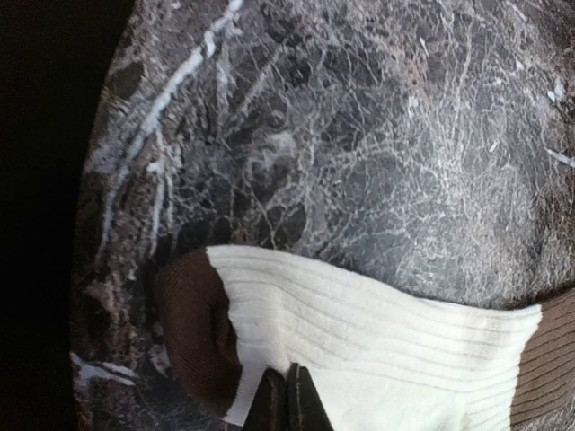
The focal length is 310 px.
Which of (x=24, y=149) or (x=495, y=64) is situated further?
(x=495, y=64)

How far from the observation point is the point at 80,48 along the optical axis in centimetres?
8.1

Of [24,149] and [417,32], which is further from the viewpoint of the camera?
[417,32]

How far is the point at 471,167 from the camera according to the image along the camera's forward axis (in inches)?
4.14

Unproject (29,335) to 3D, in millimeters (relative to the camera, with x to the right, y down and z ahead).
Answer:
(-89, 42, 79)

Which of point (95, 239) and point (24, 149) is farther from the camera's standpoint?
point (95, 239)

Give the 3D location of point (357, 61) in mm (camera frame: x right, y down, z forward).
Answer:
(29, -59, 104)

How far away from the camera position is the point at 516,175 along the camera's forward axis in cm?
10.5

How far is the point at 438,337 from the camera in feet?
0.335

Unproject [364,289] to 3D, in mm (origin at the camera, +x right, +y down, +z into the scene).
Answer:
(29, 25, 102)

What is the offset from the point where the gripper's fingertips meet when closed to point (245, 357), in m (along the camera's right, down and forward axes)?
(-0.014, -0.007, 0.004)

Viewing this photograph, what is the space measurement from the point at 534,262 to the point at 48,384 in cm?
21.6

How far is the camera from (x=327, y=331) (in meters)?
0.099

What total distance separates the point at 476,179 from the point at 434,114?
31 mm

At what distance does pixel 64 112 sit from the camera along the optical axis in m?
0.084

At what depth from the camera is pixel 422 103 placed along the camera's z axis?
105 millimetres

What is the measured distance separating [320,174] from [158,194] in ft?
0.190

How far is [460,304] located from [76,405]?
0.590ft

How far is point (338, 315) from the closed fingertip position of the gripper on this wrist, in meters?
0.028

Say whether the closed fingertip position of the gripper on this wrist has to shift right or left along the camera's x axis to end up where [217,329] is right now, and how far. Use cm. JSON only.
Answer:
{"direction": "left", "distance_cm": 2.3}

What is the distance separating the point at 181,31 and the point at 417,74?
0.095 metres

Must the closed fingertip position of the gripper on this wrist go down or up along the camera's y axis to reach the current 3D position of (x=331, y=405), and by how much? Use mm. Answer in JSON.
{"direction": "down", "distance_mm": 17}

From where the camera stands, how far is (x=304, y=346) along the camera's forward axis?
0.099 m

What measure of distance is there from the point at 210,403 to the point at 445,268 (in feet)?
0.333

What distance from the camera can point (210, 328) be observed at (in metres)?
0.096
